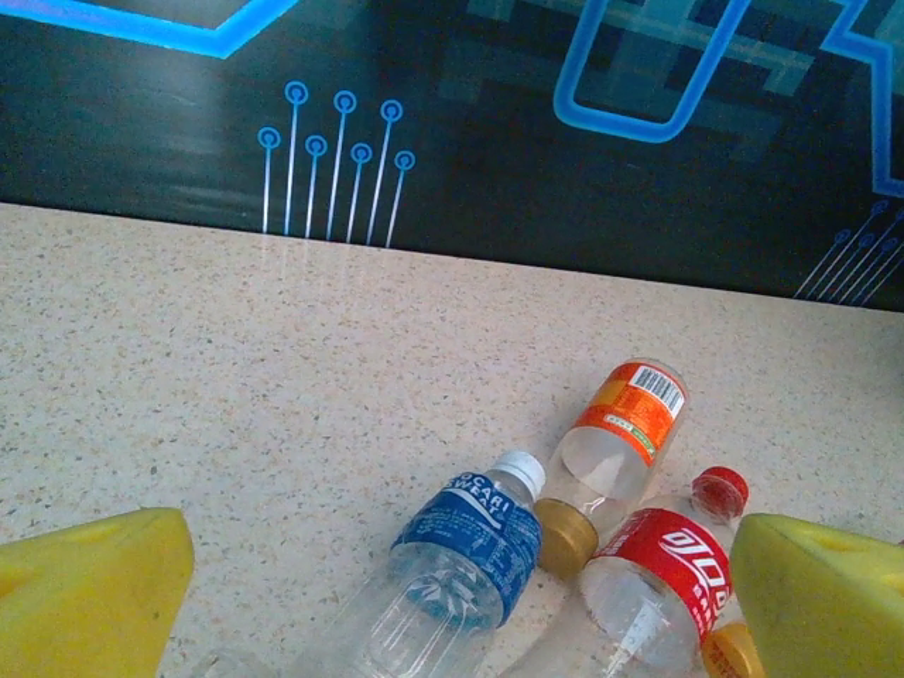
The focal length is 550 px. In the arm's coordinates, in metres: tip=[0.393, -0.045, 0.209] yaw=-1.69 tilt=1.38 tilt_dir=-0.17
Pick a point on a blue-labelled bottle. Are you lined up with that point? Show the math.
Blue-labelled bottle: at (465, 552)
Going straight down, the gripper lands: below the image
Gap right in the image ≈ 0.037 m
Gap up in the image ≈ 0.077 m
Image right, in the arm's axes = (cos(yaw), sin(yaw)) = (cos(-1.69), sin(-1.69)) = (-0.119, -0.993)
Image up, in the arm's axes = (-sin(yaw), cos(yaw)) = (0.993, -0.119)
Move = gap right * image right + gap up * image up = 0.037 * (-0.119, -0.993) + 0.077 * (0.993, -0.119) = (0.072, -0.046) m
New position = tip + move = (0.393, -0.045) + (0.072, -0.046) = (0.465, -0.091) m
Length of the move = sqrt(0.072^2 + (-0.046)^2) = 0.085 m
Lined up (within 0.02 m)? 0.085 >= 0.02, so no
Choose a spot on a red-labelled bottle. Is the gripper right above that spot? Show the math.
Red-labelled bottle: at (665, 564)
Going straight down, the gripper lands: below the image
Gap right in the image ≈ 0.135 m
Gap up in the image ≈ 0.086 m
Image right, in the arm's axes = (cos(yaw), sin(yaw)) = (cos(-1.69), sin(-1.69)) = (-0.119, -0.993)
Image up, in the arm's axes = (-sin(yaw), cos(yaw)) = (0.993, -0.119)
Move = gap right * image right + gap up * image up = 0.135 * (-0.119, -0.993) + 0.086 * (0.993, -0.119) = (0.069, -0.144) m
New position = tip + move = (0.393, -0.045) + (0.069, -0.144) = (0.462, -0.189) m
Length of the move = sqrt(0.069^2 + (-0.144)^2) = 0.160 m
Lined up (within 0.02 m)? 0.160 >= 0.02, so no
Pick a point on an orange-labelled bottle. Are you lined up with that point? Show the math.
Orange-labelled bottle: at (623, 425)
Going straight down, the gripper lands: below the image
Gap right in the image ≈ 0.135 m
Gap up in the image ≈ 0.174 m
Image right, in the arm's axes = (cos(yaw), sin(yaw)) = (cos(-1.69), sin(-1.69)) = (-0.119, -0.993)
Image up, in the arm's axes = (-sin(yaw), cos(yaw)) = (0.993, -0.119)
Move = gap right * image right + gap up * image up = 0.135 * (-0.119, -0.993) + 0.174 * (0.993, -0.119) = (0.157, -0.155) m
New position = tip + move = (0.393, -0.045) + (0.157, -0.155) = (0.550, -0.200) m
Length of the move = sqrt(0.157^2 + (-0.155)^2) = 0.221 m
Lined up (within 0.02 m)? 0.221 >= 0.02, so no
